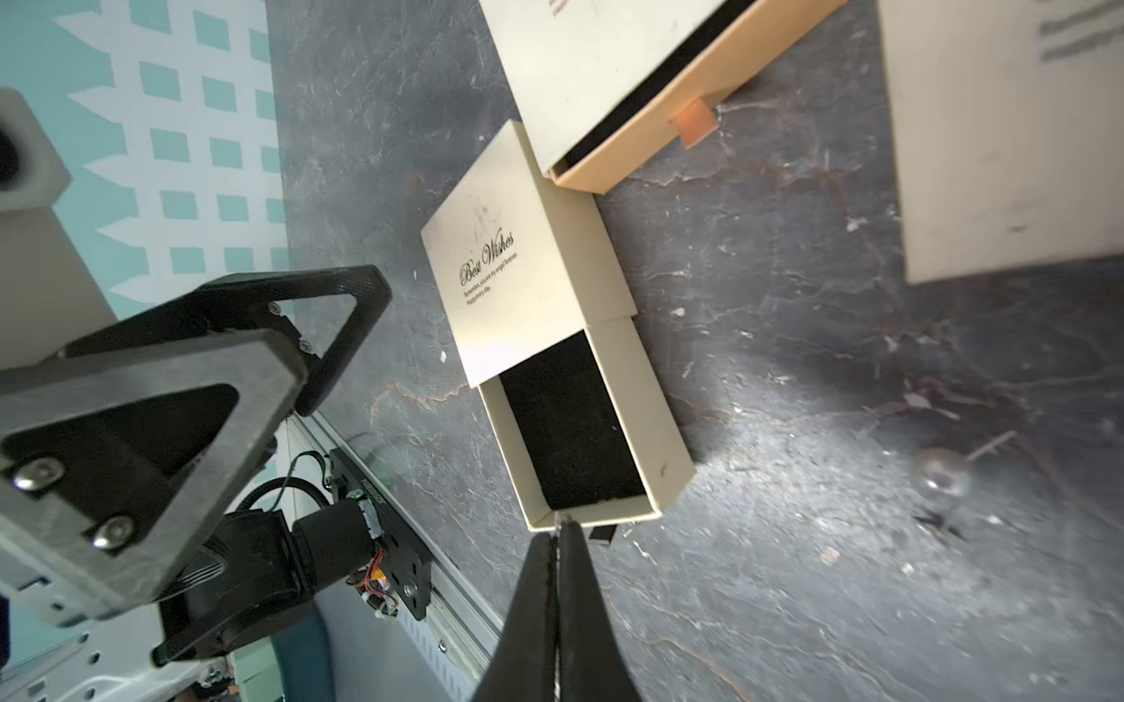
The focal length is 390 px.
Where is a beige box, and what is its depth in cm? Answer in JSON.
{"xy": [540, 308], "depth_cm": 15.1}
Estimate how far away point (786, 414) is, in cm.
13.1
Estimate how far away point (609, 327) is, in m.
0.148
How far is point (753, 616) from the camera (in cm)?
14.9
